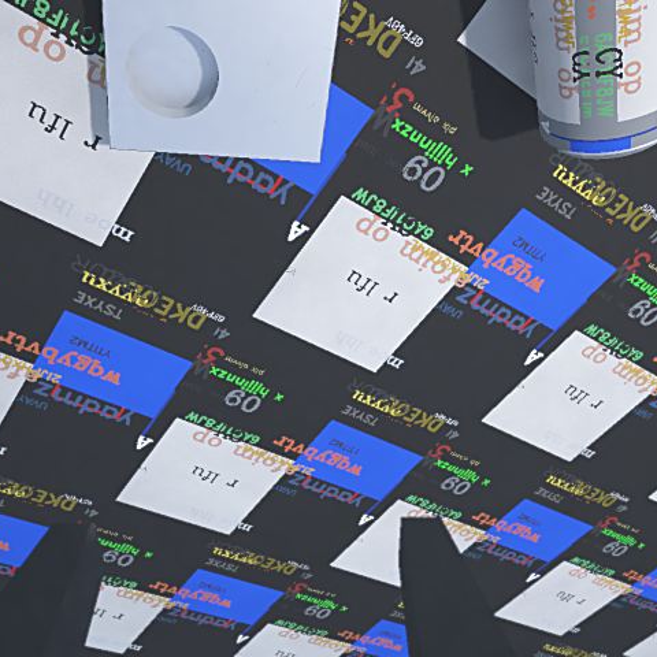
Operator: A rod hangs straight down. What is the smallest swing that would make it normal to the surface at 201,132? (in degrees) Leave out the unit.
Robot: 0
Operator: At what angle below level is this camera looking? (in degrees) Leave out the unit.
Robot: 51
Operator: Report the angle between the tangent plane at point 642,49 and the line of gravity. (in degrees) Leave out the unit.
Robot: 87
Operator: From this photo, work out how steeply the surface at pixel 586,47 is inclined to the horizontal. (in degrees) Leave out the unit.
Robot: 37
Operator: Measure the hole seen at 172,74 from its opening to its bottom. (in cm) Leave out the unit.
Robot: 1.0
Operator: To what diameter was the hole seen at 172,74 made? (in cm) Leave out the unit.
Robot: 3.5
